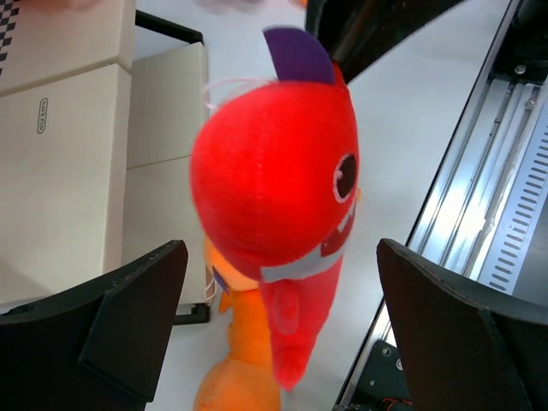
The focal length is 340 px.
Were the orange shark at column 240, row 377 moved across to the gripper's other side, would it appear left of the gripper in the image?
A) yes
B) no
B) no
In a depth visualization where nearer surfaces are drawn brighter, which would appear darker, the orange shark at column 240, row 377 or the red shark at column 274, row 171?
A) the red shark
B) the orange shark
B) the orange shark
